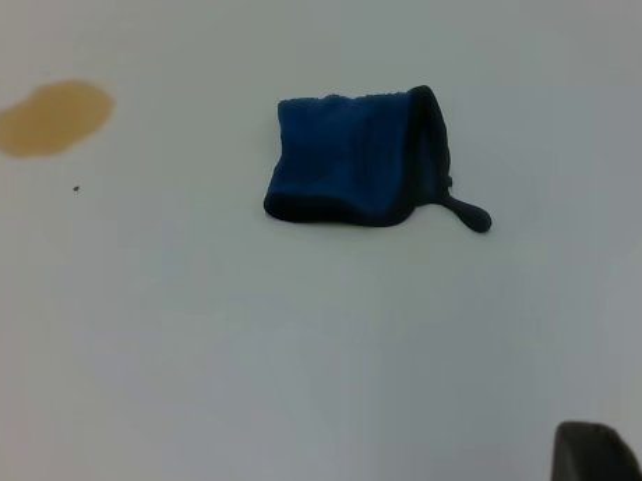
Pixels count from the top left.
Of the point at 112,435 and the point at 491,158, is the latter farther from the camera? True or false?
true

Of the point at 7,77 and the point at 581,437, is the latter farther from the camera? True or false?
false

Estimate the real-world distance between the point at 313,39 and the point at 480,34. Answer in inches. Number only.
5.1

